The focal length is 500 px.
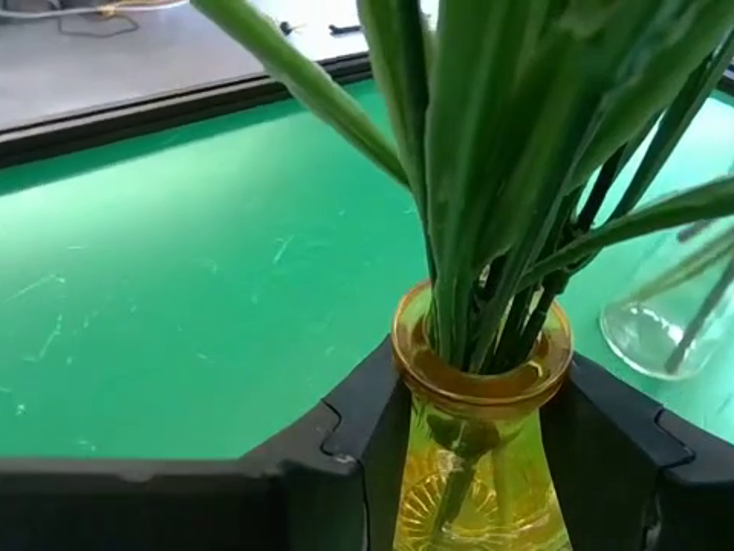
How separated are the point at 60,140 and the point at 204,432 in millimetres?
209

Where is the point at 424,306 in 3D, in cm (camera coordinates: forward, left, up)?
(9.6, -1.1, -0.6)

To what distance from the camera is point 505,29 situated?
2.10 inches

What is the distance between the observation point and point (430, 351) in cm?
8.8

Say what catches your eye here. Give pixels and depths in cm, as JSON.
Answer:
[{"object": "yellow vase", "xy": [479, 414], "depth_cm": 8.2}]

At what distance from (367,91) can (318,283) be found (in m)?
0.209

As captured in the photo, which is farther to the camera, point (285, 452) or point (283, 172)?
point (283, 172)

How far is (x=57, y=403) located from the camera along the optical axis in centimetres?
20.5

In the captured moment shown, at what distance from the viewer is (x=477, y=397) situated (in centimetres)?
8.0

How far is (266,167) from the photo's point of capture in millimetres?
310

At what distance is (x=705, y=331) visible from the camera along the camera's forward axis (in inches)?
9.14

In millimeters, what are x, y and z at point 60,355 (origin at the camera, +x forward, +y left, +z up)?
(218, 127, -34)

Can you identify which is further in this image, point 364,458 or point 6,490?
point 364,458

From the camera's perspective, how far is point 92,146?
12.25 inches

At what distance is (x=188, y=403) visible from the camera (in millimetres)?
208

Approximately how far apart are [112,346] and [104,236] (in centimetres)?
6.9

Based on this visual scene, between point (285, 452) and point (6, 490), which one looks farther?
point (285, 452)

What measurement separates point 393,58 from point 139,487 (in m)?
0.054
